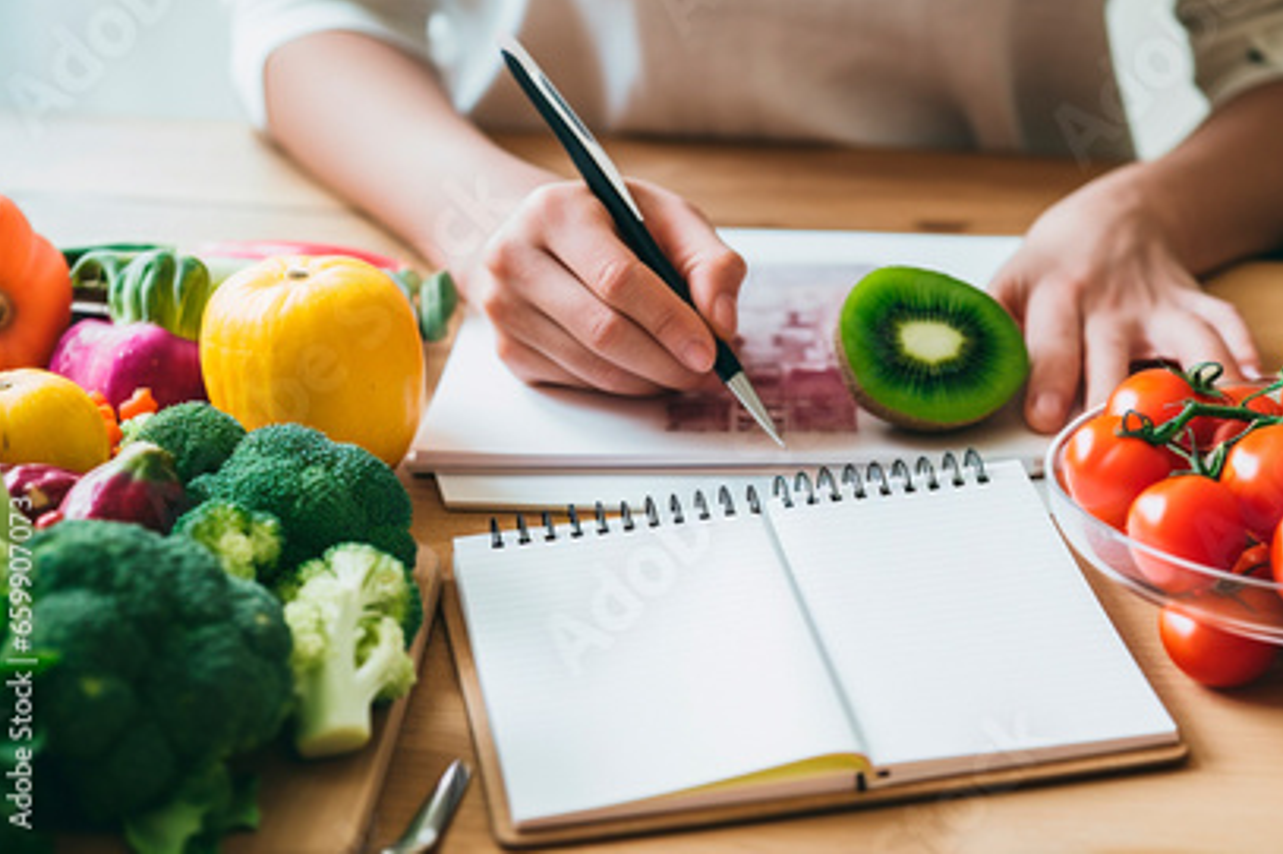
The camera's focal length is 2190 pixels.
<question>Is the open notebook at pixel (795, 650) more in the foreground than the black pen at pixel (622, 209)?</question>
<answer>Yes.</answer>
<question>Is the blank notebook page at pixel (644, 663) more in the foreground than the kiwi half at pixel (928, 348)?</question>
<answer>Yes.</answer>
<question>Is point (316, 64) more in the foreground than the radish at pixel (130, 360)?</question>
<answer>No.</answer>
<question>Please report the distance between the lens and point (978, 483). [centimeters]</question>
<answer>69.1cm.</answer>
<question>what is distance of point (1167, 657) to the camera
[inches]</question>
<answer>25.0in.</answer>
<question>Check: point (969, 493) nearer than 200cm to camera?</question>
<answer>Yes.</answer>
